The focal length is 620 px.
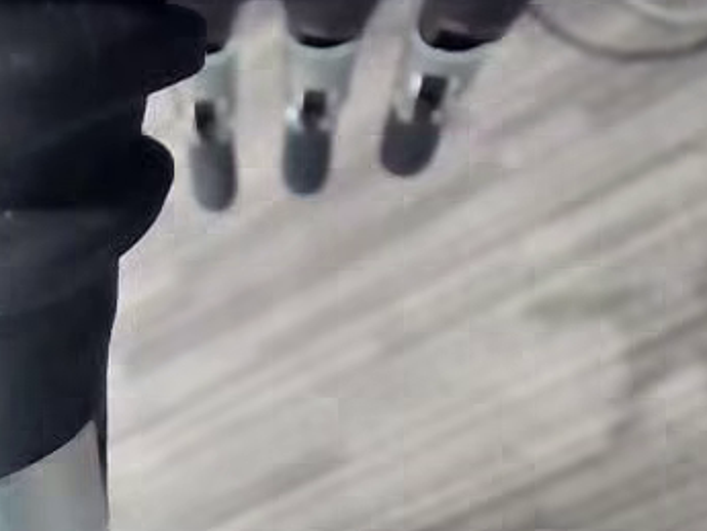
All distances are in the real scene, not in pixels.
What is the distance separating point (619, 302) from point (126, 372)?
432 millimetres

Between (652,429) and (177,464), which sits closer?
(652,429)

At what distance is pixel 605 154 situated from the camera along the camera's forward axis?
1.838ft

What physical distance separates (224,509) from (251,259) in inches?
8.80

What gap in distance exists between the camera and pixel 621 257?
1.740 ft

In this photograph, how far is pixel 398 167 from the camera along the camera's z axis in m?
0.174

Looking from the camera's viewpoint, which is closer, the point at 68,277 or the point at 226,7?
the point at 68,277

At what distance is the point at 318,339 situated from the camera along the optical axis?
1.809 ft

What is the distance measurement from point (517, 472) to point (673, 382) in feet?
0.425

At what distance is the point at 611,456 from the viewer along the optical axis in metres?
0.490

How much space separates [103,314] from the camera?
6.8 centimetres

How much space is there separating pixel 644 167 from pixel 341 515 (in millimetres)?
376

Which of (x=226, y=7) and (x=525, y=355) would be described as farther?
(x=525, y=355)

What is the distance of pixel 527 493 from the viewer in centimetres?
49.2

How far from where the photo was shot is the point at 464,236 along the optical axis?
1.821ft

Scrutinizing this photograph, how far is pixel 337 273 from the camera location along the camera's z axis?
0.565m

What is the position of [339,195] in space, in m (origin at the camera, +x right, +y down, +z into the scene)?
(-0.015, -0.065, 0.586)

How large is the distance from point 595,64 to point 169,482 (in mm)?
528

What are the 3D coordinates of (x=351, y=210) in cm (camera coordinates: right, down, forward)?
(-0.3, -5.1, 58.0)

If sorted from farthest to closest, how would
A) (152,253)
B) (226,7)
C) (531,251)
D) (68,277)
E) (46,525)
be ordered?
(152,253) > (531,251) > (46,525) > (226,7) > (68,277)

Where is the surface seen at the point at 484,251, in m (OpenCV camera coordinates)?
(0.108, -0.012, 0.548)

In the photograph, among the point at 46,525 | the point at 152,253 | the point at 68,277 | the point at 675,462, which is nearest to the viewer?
the point at 68,277

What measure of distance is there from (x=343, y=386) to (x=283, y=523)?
0.122 meters
